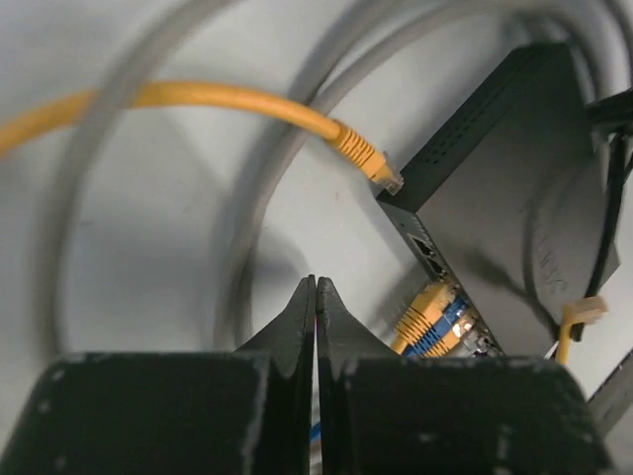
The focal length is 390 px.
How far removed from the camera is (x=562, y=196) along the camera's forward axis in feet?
0.687

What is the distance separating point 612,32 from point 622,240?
0.171 metres

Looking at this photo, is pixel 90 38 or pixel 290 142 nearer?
pixel 90 38

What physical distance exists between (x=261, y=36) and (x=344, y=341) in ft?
0.343

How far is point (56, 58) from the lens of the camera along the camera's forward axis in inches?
4.34

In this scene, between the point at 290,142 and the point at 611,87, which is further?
the point at 611,87

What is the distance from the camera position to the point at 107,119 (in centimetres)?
11.4

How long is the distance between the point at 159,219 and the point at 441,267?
5.03 inches

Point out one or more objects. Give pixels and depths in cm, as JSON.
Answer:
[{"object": "blue plug", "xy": [442, 330], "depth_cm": 20.6}, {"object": "switch", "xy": [514, 189], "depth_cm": 18.7}, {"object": "loose yellow plug", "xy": [370, 162], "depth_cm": 15.7}]

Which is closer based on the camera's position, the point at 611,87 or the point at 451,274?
the point at 451,274

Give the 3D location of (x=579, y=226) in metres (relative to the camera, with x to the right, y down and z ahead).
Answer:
(0.161, 0.000, 0.227)

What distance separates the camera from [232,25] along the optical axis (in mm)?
130

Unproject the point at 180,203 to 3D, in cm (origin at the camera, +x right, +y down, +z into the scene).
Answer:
(-4.4, -0.8, 13.8)

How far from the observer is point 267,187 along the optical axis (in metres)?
0.150

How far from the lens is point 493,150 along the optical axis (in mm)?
171

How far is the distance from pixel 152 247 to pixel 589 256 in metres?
0.258

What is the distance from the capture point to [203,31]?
0.126m

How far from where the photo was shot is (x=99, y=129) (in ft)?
0.375
